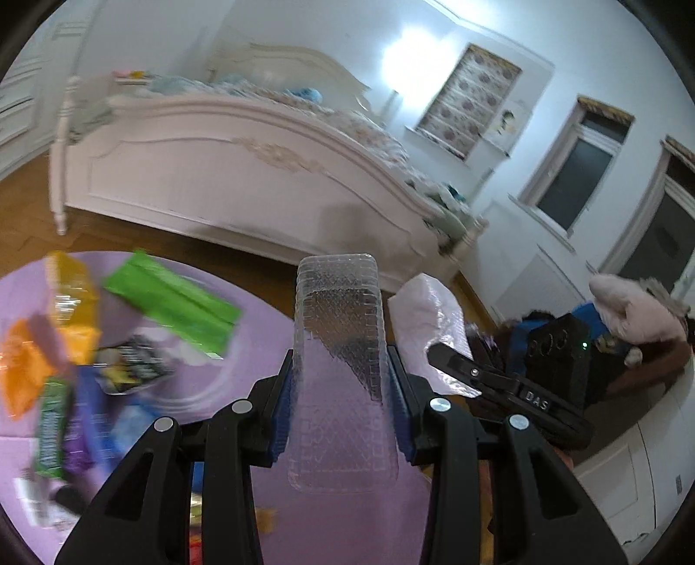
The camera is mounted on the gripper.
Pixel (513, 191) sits 198 centimeters from the camera.
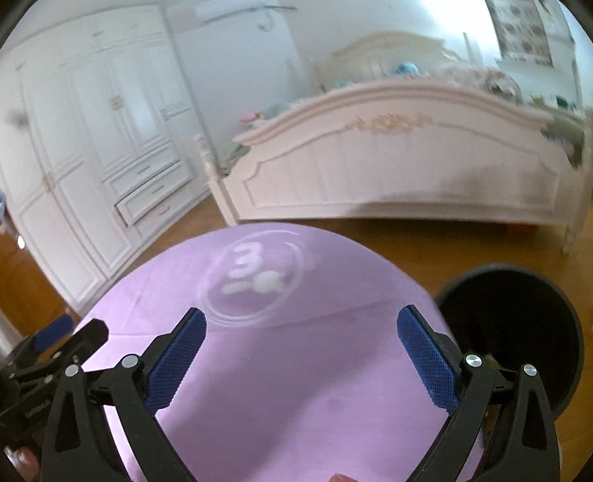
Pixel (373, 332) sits 18 centimeters from the camera.
